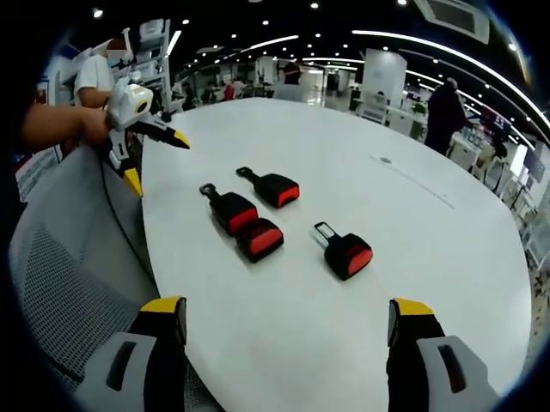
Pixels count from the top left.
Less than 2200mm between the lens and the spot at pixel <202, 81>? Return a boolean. False
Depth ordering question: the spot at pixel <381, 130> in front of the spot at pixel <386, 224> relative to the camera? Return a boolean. False
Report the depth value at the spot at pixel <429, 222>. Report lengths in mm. 287
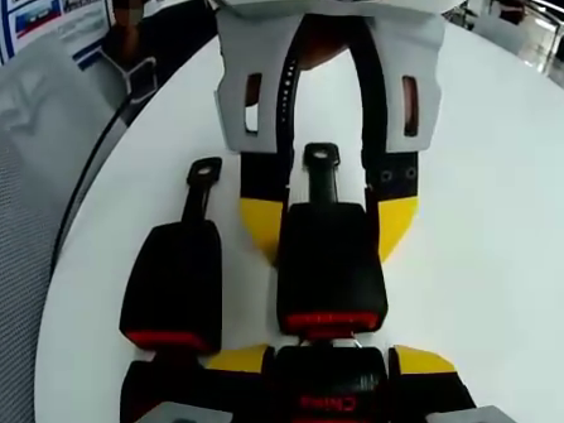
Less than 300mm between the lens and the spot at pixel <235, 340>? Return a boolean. True
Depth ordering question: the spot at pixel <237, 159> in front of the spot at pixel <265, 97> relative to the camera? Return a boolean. False
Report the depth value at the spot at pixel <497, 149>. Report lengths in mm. 233
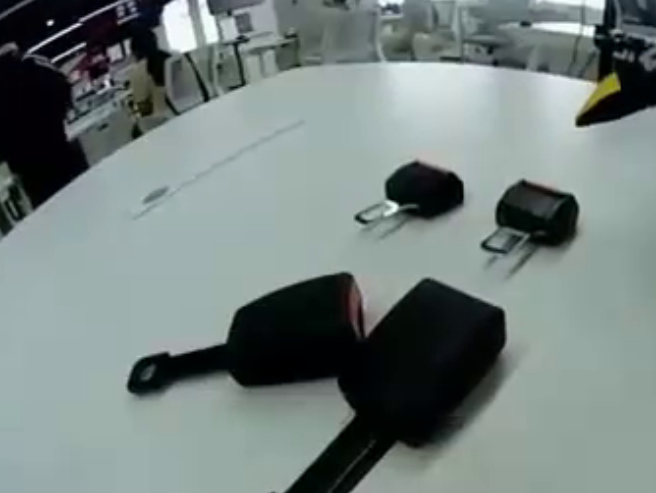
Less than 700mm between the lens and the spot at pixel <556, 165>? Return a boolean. True
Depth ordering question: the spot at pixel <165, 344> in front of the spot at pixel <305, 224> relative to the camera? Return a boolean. True
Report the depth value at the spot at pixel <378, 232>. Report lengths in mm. 311
